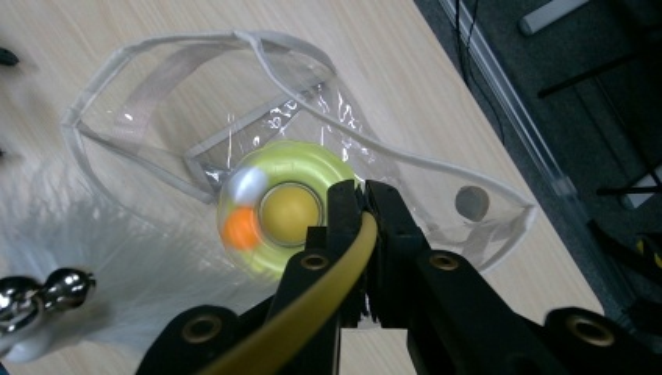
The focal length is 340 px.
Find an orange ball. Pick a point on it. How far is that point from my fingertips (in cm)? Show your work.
Where the fingertips would meet: at (357, 207), depth ≈ 11.2 cm
Orange ball: at (239, 236), depth ≈ 16.0 cm
Forward = object depth - fingertip depth = 16.0 - 11.2 = 4.8 cm
Right of the fingertips ≈ -5.2 cm
Down from the fingertips ≈ 1.7 cm
Total distance = sqrt(forward^2 + right^2 + down^2) = sqrt(4.8^2 + (-5.2)^2 + 1.7^2) = 7.3 cm
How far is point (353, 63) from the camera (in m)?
0.423
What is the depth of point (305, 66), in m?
0.403
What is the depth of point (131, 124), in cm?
29.2
